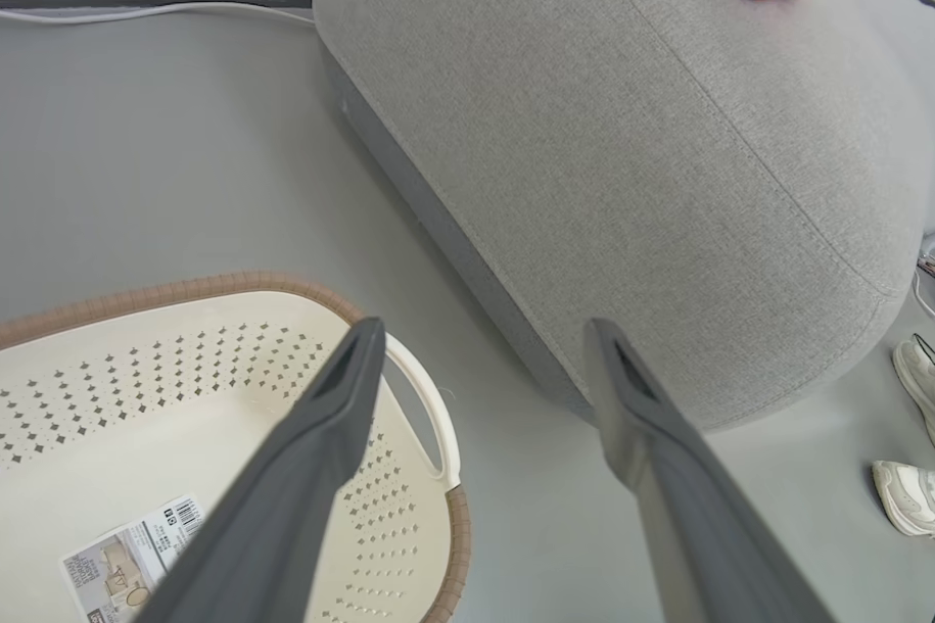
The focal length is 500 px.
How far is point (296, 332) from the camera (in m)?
0.320
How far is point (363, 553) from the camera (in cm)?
34.1
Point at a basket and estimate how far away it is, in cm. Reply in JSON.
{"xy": [119, 306], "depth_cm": 23.7}
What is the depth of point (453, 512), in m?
0.291
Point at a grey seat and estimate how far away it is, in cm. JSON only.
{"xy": [650, 160], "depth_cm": 32.7}
